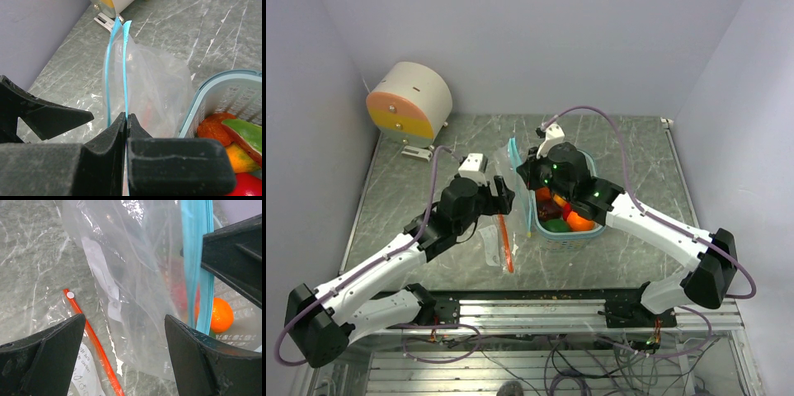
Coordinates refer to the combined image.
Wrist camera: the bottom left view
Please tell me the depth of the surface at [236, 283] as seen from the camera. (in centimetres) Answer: 11.0 cm.
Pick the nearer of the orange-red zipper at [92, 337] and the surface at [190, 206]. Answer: It's the surface at [190, 206].
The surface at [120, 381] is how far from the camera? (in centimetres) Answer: 33.0 cm.
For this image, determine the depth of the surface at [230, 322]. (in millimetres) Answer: The surface at [230, 322] sits about 313 mm away.
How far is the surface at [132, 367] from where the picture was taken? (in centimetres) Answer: Maybe 34.6 cm.
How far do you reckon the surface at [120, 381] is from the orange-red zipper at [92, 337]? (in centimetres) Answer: I'd say 10.9 cm.
